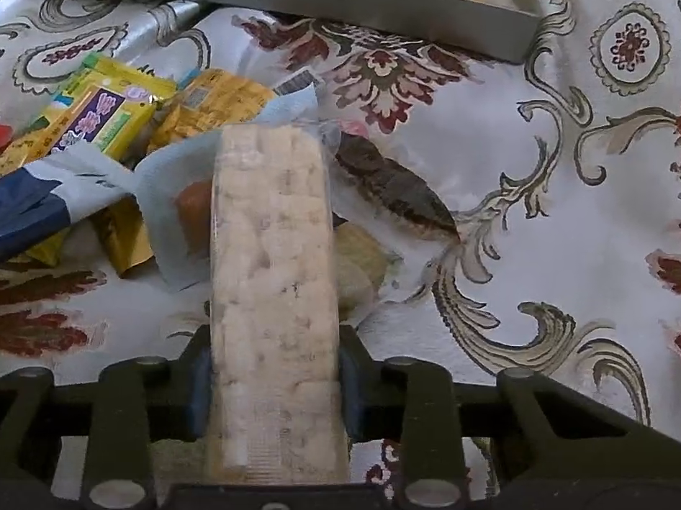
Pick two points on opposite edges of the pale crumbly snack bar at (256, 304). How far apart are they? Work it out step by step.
Actual size ≈ 3.0 cm
Opposite edges: (211, 304), (336, 304)
Apparent size = 336 - 211 = 125 px
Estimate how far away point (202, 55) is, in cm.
29.4
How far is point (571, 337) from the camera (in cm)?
18.3
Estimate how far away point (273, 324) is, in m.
0.13
